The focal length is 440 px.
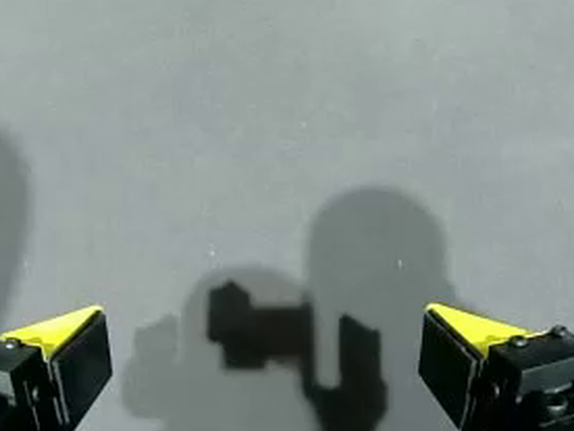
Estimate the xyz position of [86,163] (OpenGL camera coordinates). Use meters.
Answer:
(-0.120, 0.029, -0.243)

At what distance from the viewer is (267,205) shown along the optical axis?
0.24 meters

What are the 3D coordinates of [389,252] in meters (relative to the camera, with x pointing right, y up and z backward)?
(0.055, -0.021, -0.231)

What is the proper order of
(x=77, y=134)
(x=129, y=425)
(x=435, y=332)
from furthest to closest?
(x=77, y=134) > (x=129, y=425) > (x=435, y=332)

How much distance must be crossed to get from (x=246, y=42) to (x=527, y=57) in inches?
7.27

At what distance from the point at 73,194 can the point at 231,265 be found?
0.341ft

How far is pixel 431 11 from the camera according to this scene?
25.3 cm

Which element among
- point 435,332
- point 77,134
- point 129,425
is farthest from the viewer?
point 77,134

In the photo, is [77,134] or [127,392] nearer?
[127,392]

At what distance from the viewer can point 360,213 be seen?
0.23 metres

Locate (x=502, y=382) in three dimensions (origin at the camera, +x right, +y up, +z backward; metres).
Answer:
(0.041, -0.033, -0.074)

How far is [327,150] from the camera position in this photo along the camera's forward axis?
241 mm

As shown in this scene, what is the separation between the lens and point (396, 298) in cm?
22.7

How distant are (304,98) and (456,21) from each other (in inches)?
4.57

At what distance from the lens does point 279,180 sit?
0.783 feet

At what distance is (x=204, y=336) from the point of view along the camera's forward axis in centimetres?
22.6

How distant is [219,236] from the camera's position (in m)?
0.23

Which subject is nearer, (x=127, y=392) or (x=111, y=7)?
(x=127, y=392)

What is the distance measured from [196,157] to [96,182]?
0.204ft

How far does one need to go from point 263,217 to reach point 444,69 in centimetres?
14.0

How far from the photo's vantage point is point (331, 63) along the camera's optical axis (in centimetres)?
24.9

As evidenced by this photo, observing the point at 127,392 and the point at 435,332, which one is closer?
the point at 435,332

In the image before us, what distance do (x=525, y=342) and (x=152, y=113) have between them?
22.8 cm
